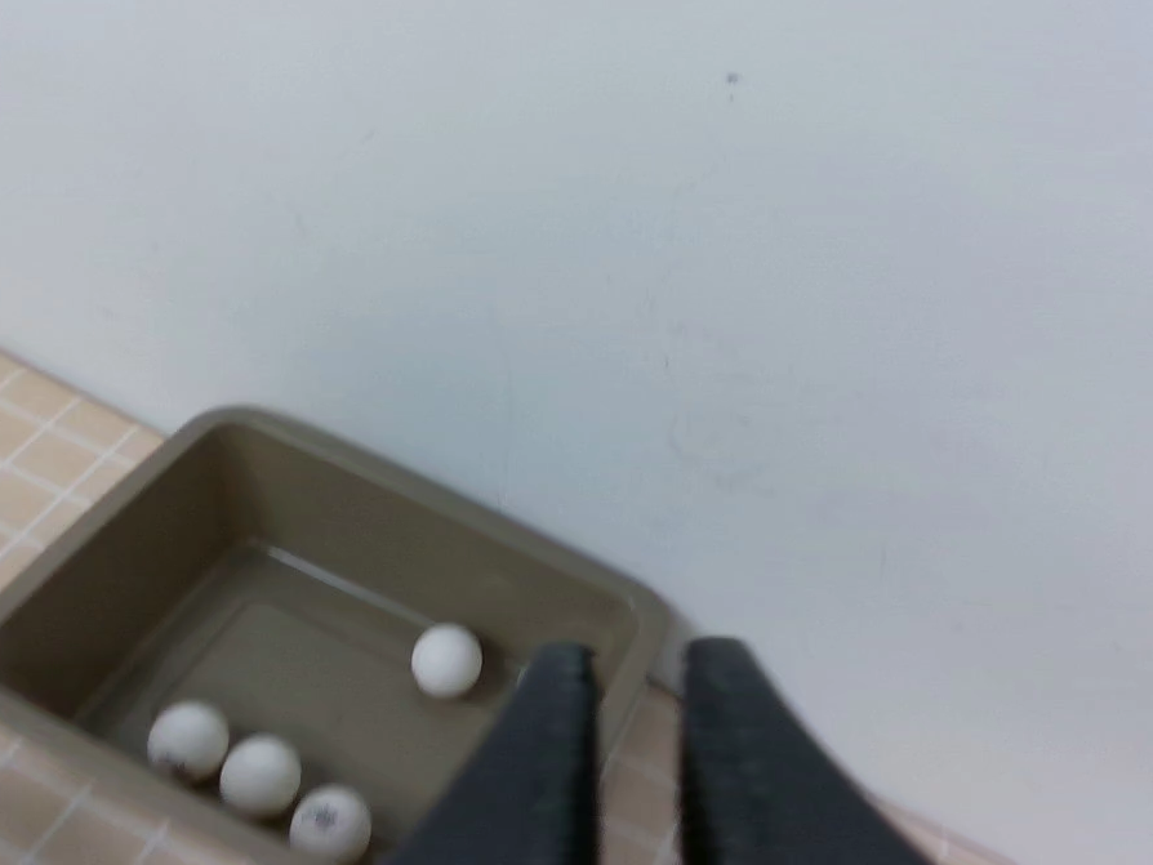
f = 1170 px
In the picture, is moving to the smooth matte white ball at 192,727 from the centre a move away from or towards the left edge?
towards
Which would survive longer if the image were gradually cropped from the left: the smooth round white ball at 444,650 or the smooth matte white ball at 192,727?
the smooth round white ball
